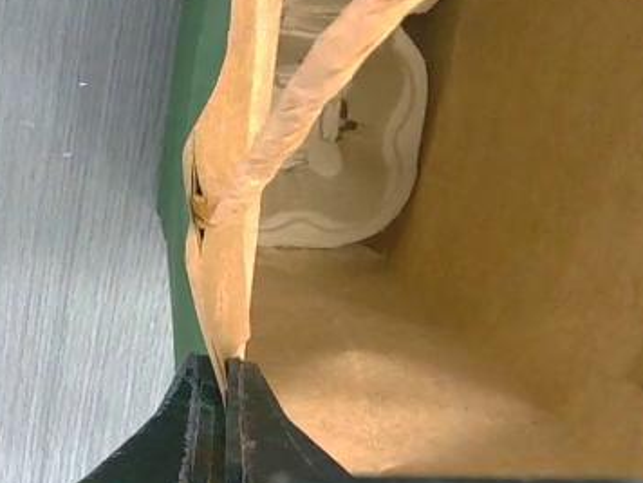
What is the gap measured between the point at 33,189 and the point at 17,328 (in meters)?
0.075

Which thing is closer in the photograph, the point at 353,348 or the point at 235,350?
the point at 235,350

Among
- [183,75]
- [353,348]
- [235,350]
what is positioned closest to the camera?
[235,350]

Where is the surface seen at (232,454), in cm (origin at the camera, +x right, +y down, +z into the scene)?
(-1.2, 2.8, 9.0)

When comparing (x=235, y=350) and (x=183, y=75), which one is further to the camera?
(x=183, y=75)

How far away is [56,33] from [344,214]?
0.162 meters

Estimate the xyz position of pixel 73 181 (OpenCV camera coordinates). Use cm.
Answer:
(-12.2, -3.0, 34.1)

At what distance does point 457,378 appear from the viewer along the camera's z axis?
0.799 feet

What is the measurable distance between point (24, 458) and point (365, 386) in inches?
9.36

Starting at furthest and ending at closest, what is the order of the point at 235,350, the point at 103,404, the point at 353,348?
the point at 103,404, the point at 353,348, the point at 235,350

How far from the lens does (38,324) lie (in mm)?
355

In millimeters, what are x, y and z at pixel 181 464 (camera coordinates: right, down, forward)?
(-17, 27, 84)

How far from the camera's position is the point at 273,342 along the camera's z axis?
257 millimetres

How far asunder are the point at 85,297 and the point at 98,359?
0.036m

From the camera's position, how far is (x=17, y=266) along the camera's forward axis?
0.344 metres

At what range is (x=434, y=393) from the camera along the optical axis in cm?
23.4

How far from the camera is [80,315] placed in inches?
14.17

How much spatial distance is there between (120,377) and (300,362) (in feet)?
0.557

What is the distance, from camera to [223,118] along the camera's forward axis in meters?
0.130

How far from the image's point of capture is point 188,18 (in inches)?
12.50

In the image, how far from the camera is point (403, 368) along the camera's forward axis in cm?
25.0

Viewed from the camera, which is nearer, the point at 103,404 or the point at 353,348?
the point at 353,348

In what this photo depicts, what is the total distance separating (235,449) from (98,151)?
0.277 metres
